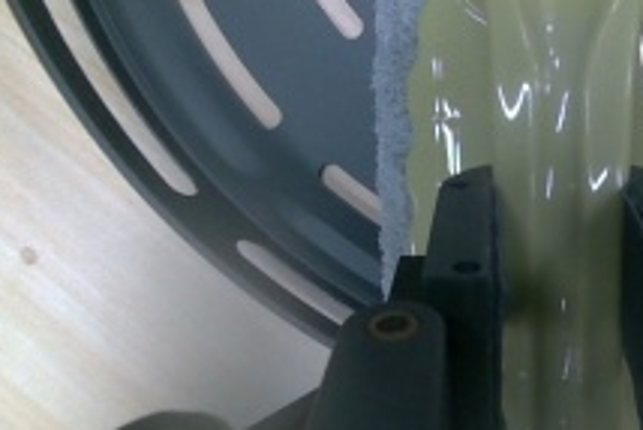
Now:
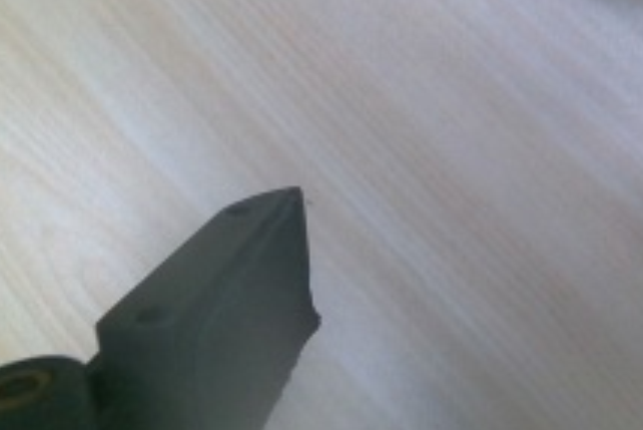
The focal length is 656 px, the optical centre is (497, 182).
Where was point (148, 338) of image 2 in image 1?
on the gripper
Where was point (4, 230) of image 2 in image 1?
out of view
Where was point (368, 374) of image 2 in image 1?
out of view
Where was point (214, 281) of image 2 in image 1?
on the gripper
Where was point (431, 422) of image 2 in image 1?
out of view
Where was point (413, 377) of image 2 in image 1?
out of view
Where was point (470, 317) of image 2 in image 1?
out of view
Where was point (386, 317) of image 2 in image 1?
out of view
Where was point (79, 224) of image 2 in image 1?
out of view
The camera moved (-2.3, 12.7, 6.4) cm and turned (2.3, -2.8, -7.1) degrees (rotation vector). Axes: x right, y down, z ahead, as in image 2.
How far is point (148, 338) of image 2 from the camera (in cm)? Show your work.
Same point in image 1: it moves with the camera, so can't triangulate
Depth: about 6.2 cm
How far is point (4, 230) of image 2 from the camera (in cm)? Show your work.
Same point in image 1: out of view, so can't triangulate
Depth: about 17.9 cm
